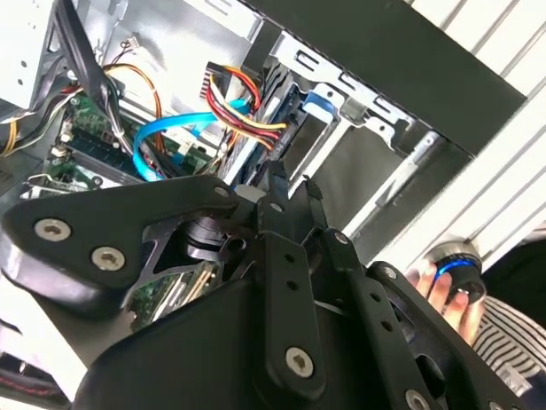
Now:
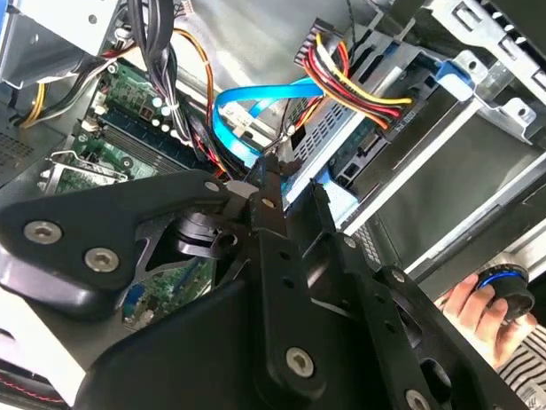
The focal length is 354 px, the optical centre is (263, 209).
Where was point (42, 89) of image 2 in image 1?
[14, 123]
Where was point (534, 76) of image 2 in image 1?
[376, 101]
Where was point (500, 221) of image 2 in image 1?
[378, 220]
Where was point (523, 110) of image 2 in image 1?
[383, 126]
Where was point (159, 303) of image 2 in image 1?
[142, 304]
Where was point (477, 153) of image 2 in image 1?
[380, 159]
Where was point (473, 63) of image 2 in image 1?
[330, 92]
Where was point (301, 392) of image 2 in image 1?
on the gripper
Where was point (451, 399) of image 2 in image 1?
on the gripper
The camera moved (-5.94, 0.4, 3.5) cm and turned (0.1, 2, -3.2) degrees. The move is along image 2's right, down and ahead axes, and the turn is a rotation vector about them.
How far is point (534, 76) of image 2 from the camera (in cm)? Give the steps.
In image 1: (376, 101)
Lens distortion: small
Corrected for the turn = (376, 101) rotated by (-0.1, -2, 3.2) degrees = (368, 109)
Parallax in x = 368 - 534 = -166 px
Pixels from centre = 368 - 263 = 105 px
Depth = (focal length * move right - pixels from centre * move ahead) / parallax = (354 * (-5.94) - 105 * 3.5) / (-166) = (-2102.76 - 367.5) / (-166) = -2470.26 / (-166) = 14.9 cm
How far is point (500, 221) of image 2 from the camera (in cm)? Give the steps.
In image 1: (378, 220)
Lens distortion: small
Corrected for the turn = (378, 220) rotated by (-0.1, -2, 3.2) degrees = (364, 226)
Parallax in x = 364 - 500 = -136 px
Pixels from centre = 364 - 263 = 101 px
Depth = (focal length * move right - pixels from centre * move ahead) / parallax = (354 * (-5.94) - 101 * 3.5) / (-136) = (-2102.76 - 353.5) / (-136) = -2456.26 / (-136) = 18.1 cm
